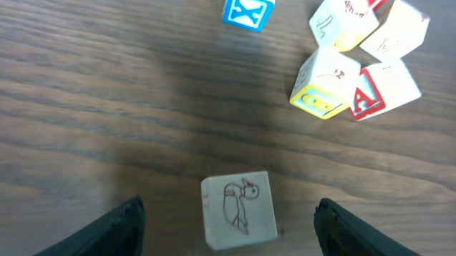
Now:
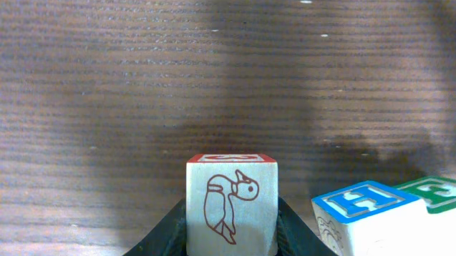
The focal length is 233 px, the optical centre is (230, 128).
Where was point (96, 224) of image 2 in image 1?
out of view
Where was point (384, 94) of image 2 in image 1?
out of view
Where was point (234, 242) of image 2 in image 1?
moved
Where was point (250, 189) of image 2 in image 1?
moved
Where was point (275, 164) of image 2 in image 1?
moved
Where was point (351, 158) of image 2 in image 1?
out of view
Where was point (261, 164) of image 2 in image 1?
moved
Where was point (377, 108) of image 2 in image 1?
out of view
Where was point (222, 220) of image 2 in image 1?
moved
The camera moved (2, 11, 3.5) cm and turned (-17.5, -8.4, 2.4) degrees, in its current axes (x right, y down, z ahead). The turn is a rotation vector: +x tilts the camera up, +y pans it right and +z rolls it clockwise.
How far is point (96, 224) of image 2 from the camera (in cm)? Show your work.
Match in image 1: out of view, so can't triangulate
Depth by eye ≈ 10.0 cm
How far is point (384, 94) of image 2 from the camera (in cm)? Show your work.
Match in image 1: out of view, so can't triangulate
Depth by eye ≈ 11.0 cm
